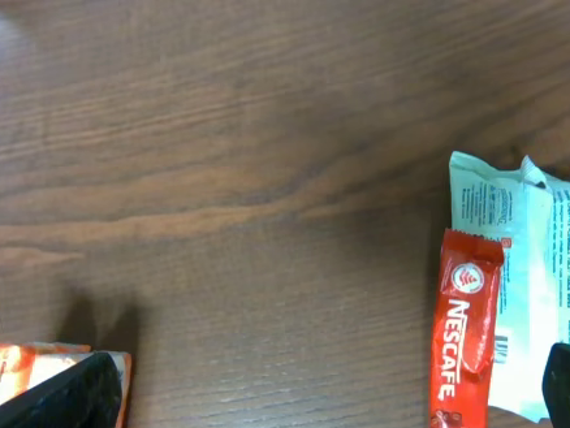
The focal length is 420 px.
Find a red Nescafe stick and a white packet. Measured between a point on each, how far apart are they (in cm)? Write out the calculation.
Red Nescafe stick: at (460, 351), depth: about 19.9 cm
White packet: at (549, 281), depth: about 20.5 cm
Offset in the image plane: about 5.6 cm
Depth offset = 20.5 - 19.9 = 0.6 cm
Straight-line distance = sqrt(offset in the image plane^2 + depth offset^2) = sqrt(5.6^2 + 0.6^2) = 5.6 cm
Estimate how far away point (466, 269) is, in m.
0.200
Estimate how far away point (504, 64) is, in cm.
26.3
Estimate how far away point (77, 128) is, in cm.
28.8
